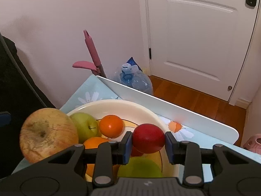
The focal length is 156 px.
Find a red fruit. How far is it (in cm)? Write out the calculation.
Pixel: (148, 137)
Endpoints: (148, 123), (148, 153)
Size in pixels = 153 - 123 = 30 px
Actual size ≈ 2.7 cm
Depth = focal length * actual size / size in pixels = 156 * 2.7 / 30 = 14.0 cm
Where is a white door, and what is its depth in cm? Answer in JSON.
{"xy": [197, 32], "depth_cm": 95.9}
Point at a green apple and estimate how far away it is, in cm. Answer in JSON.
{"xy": [84, 123], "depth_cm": 19.6}
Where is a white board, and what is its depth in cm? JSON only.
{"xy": [166, 103], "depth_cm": 23.3}
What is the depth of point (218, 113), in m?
1.158
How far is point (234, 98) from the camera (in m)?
1.146
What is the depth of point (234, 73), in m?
1.009
